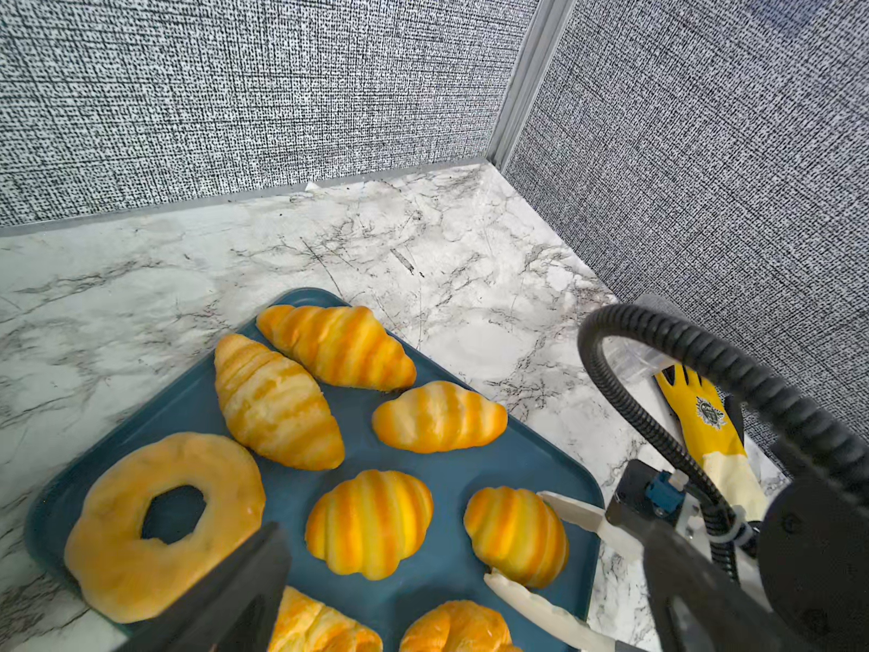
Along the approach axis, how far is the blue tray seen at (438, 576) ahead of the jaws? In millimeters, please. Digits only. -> 116
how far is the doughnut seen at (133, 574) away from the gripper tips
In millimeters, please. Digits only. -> 244
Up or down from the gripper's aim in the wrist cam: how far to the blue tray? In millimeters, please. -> down: 201
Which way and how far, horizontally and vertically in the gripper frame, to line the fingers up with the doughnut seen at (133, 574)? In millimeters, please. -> left: 195, down: 128
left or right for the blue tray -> left
